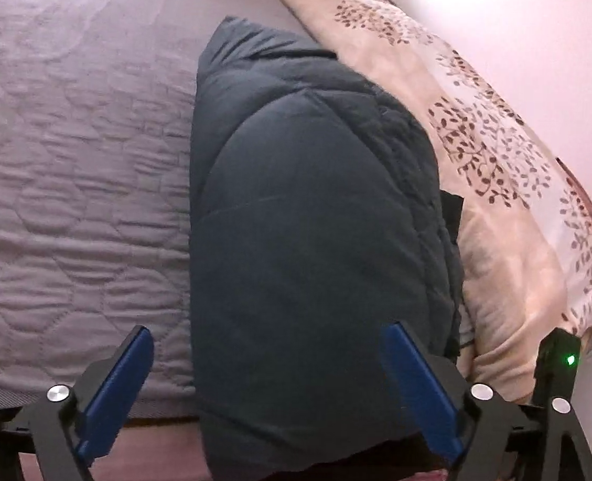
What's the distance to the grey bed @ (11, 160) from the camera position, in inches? 6.5 inches
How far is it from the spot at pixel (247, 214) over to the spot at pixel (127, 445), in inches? 6.0 inches
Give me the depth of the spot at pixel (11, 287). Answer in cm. 13.1 centimeters
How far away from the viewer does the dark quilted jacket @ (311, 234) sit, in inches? 6.3 inches
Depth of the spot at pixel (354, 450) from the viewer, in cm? 13.9 centimeters
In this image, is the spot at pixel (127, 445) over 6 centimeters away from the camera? Yep
